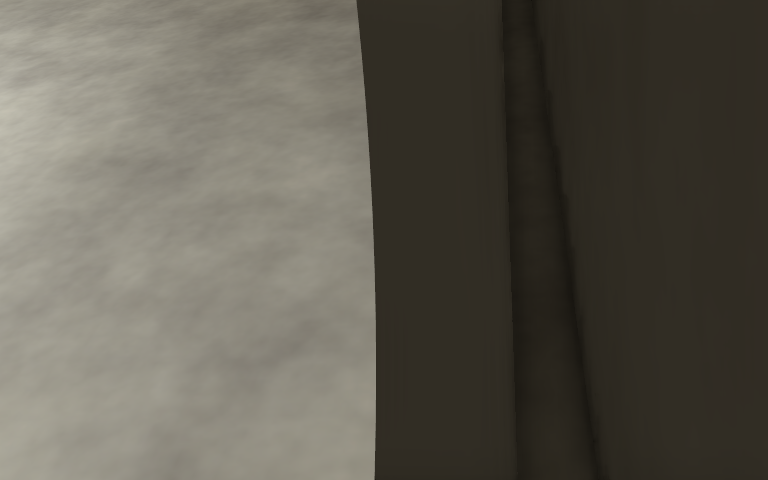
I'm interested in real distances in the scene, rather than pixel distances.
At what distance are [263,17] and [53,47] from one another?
2.764 ft

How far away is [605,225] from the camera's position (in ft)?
2.344

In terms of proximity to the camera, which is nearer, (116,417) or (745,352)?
(745,352)

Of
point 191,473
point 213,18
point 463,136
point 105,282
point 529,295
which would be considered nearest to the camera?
point 463,136

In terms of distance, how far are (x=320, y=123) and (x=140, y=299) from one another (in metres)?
0.721

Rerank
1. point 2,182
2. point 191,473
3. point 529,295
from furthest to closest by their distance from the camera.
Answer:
point 2,182 → point 529,295 → point 191,473

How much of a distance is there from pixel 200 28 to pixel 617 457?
238.5 cm

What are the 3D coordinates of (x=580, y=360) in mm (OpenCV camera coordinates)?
(293, 180, 1026)

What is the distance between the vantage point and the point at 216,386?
108.7 centimetres

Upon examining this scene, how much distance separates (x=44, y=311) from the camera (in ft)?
4.298

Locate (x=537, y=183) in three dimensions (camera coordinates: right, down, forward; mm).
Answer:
(319, -118, 1431)

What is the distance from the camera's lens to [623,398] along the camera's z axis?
63.7 cm

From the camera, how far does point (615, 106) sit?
619mm

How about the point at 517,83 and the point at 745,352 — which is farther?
the point at 517,83

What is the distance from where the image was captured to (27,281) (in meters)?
1.400

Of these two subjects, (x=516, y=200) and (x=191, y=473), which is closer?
(x=191, y=473)

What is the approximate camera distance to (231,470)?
953 millimetres

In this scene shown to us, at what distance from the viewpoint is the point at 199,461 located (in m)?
0.973

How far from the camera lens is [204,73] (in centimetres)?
222.9

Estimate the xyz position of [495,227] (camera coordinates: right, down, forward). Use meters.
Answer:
(0.028, -0.003, 0.174)

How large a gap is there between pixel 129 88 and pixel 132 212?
81.1cm

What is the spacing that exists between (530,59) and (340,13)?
0.882 m

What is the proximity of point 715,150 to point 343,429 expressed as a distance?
0.760m
